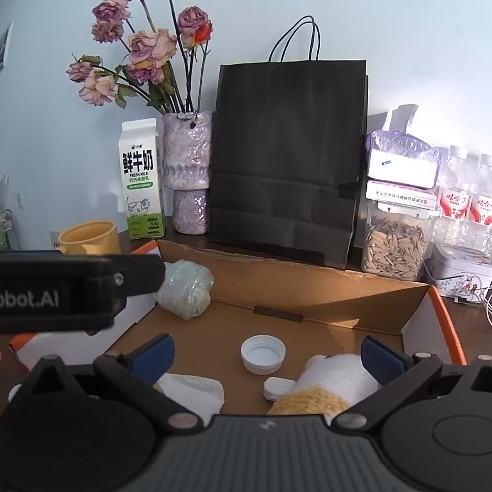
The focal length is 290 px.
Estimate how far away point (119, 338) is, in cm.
27.5
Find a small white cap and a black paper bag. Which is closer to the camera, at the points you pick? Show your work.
Small white cap: at (262, 353), depth ≈ 25.5 cm
Black paper bag: at (288, 125), depth ≈ 40.7 cm
Depths: 25.5 < 40.7
Answer: small white cap
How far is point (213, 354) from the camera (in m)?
0.27
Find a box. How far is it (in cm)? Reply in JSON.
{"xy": [138, 144], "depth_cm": 45.0}
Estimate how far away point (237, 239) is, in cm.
51.1
